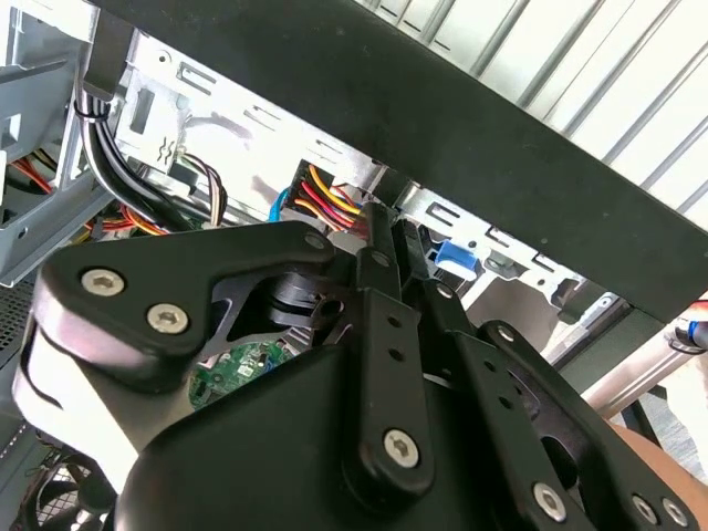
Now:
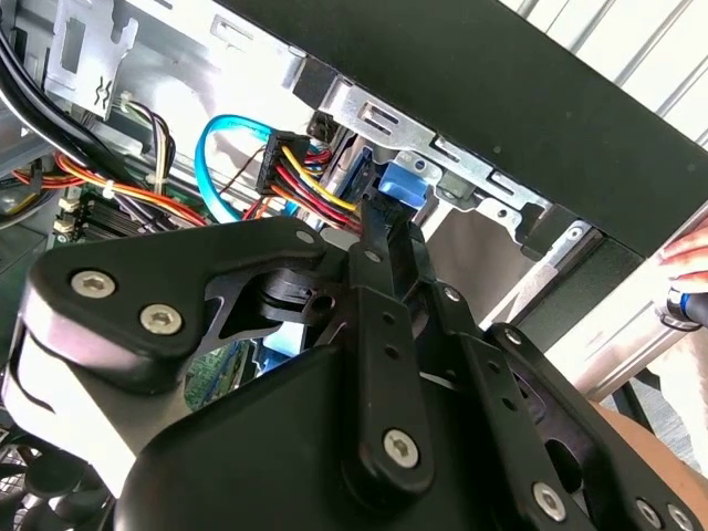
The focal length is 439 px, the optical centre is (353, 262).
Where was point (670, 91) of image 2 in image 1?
[680, 139]
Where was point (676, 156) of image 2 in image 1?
[695, 245]
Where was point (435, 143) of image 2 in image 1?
[489, 232]
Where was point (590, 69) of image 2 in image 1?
[625, 180]
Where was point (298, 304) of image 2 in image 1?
moved
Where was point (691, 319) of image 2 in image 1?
[697, 344]
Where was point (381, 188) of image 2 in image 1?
[437, 262]
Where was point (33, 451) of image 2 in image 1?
[81, 469]
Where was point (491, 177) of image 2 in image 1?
[536, 258]
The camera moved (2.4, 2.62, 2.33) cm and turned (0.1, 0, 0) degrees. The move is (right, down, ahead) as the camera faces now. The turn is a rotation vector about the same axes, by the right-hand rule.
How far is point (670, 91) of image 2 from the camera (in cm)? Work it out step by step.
In image 1: (680, 139)
Lens distortion: small
With the camera's turn undone = (680, 139) rotated by (-0.1, 0, 0) degrees = (680, 140)
Shift in y = 140 − 91 = 49 px
Pixels from centre = 140 − 262 = -122 px
Depth = (focal length × move down − pixels from centre × move ahead) / shift = (439 × 2.62 − (-122) × 2.33) / 49 = (1150.18 − (-284.26)) / 49 = 1434.44 / 49 = 29.3 cm
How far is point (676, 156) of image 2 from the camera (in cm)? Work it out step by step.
In image 1: (695, 245)
Lens distortion: small
With the camera's turn undone = (695, 245) rotated by (-0.1, 0, 0) degrees = (695, 246)
Shift in y = 246 − 156 = 90 px
Pixels from centre = 246 − 262 = -16 px
Depth = (focal length × move down − pixels from centre × move ahead) / shift = (439 × 2.62 − (-16) × 2.33) / 90 = (1150.18 − (-37.28)) / 90 = 1187.46 / 90 = 13.2 cm
